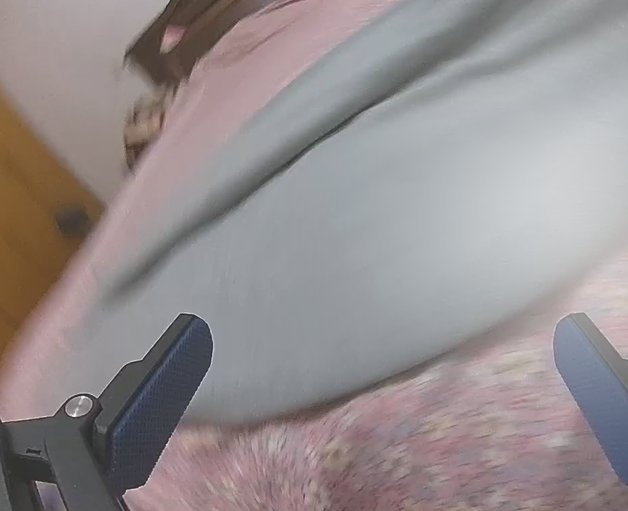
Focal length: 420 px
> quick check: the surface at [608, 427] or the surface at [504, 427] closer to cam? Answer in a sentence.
Checking the surface at [608, 427] against the surface at [504, 427], the one with less depth is the surface at [608, 427].
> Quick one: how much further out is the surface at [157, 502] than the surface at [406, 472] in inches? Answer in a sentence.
The depth gap between the surface at [406, 472] and the farther surface at [157, 502] is 3.3 inches.
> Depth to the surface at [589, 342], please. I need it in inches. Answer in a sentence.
The surface at [589, 342] is at a depth of 3.4 inches.
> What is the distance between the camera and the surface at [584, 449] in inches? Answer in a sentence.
From the viewpoint of this photo, the surface at [584, 449] is 4.3 inches away.
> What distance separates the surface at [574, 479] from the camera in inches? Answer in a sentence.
Along the camera's viewing axis, the surface at [574, 479] is 4.2 inches out.
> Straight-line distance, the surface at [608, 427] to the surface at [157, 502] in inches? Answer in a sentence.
Going straight from the surface at [608, 427] to the surface at [157, 502] covers 10.6 inches.
